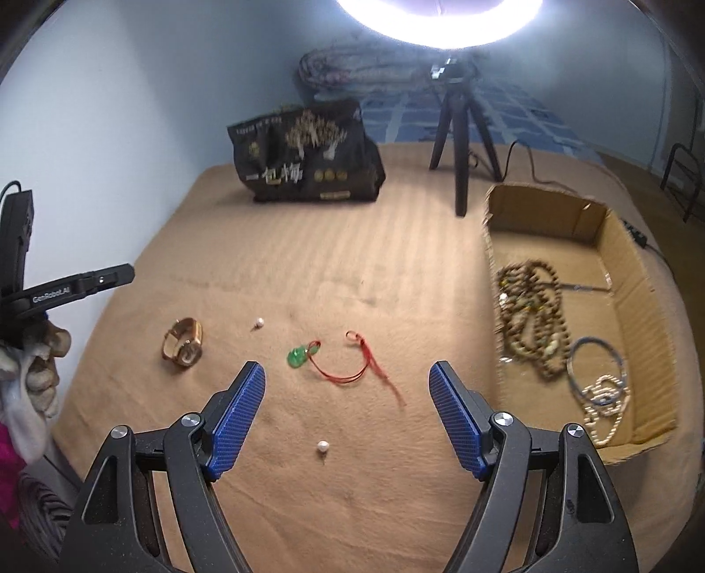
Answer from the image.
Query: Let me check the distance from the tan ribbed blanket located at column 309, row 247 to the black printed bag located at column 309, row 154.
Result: Approx. 0.140 m.
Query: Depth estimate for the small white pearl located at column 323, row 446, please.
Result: Approx. 0.184 m.
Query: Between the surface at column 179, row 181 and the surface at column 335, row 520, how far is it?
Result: Approx. 0.713 m.
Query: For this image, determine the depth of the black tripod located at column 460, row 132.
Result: Approx. 0.268 m.
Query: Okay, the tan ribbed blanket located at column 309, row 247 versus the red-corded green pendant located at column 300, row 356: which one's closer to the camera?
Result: The red-corded green pendant.
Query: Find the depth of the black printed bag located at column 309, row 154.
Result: Approx. 0.348 m.
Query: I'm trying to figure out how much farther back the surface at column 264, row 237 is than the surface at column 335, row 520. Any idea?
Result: Approx. 0.221 m.
